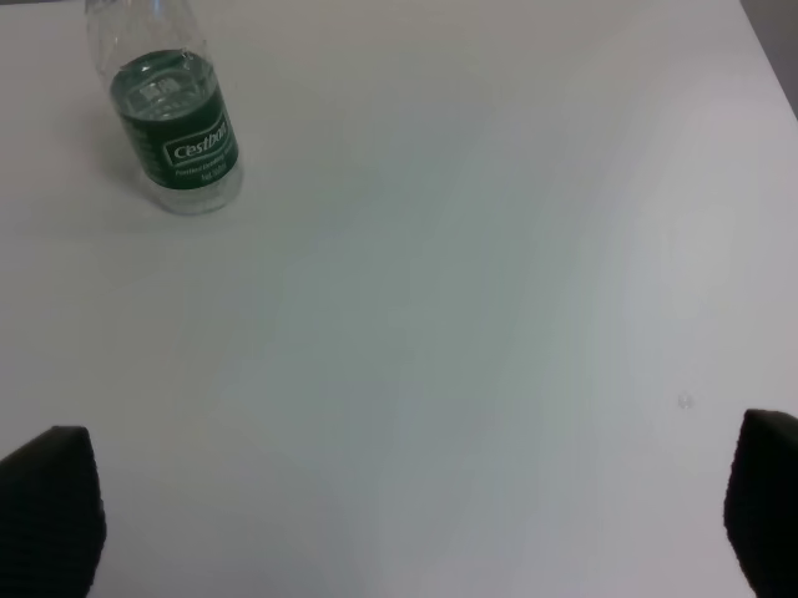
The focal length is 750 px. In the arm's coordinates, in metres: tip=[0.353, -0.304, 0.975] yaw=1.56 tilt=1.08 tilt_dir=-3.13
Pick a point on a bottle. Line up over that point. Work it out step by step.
Bottle: pixel (172, 130)
Spot straight below the gripper: below the image
Offset right in the image ~ -0.130 m
Offset up in the image ~ 0.282 m
Image right, in the arm's axes = (cos(yaw), sin(yaw)) = (cos(1.56), sin(1.56)) = (0.011, 1.000)
Image up, in the arm's axes = (-sin(yaw), cos(yaw)) = (-1.000, 0.011)
Move = offset right * image right + offset up * image up = -0.130 * (0.011, 1.000) + 0.282 * (-1.000, 0.011) = (-0.283, -0.127) m
New position = tip + move = (0.353, -0.304) + (-0.283, -0.127) = (0.070, -0.431) m
Length of the move = sqrt((-0.283)**2 + (-0.127)**2) = 0.310 m
Lined up already (within 0.02 m)? 0.310 >= 0.02, so no
